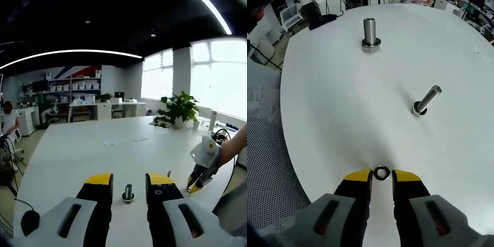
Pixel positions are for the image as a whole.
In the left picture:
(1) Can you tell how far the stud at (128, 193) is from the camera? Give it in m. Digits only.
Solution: 0.257
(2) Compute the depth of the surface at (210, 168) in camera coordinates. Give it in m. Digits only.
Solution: 0.205
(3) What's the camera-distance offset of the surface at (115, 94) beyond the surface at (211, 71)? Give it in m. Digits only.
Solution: 2.430
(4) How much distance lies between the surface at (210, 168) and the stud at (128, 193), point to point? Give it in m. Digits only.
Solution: 0.238
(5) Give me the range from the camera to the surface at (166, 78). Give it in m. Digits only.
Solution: 3.489
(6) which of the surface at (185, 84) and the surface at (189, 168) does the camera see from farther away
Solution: surface at (185, 84)
